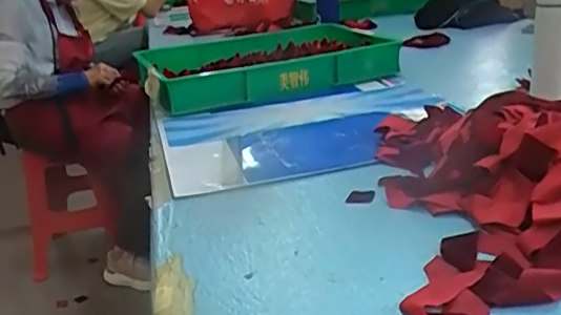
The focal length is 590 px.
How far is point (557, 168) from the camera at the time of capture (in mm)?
634

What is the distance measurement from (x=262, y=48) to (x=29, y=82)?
0.655m

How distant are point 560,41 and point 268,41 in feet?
2.319

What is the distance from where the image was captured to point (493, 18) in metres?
1.819

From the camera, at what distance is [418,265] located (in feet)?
2.020

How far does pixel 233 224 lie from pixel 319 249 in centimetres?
12.4

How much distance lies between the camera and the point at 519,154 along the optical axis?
0.687 m

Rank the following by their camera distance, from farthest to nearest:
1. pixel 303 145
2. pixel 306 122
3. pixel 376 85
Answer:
pixel 376 85 > pixel 306 122 > pixel 303 145

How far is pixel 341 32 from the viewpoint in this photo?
150.8 centimetres

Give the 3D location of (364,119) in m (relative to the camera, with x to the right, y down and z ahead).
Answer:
(0.150, -0.069, 1.072)

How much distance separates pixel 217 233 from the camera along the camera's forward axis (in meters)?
0.724

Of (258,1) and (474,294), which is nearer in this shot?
(474,294)

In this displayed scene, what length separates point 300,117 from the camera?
3.610ft

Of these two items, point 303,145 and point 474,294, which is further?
point 303,145

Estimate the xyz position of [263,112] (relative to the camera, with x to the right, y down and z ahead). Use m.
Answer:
(-0.033, -0.085, 1.131)

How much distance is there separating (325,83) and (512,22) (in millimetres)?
855

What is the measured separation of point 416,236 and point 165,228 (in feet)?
0.994

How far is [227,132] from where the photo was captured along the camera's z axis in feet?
3.507

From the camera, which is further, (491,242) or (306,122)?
(306,122)

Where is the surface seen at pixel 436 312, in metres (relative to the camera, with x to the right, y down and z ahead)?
(0.139, 0.138, 0.531)

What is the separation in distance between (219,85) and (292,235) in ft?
1.782

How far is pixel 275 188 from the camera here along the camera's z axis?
2.711 feet

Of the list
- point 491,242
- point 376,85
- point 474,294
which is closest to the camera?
point 474,294
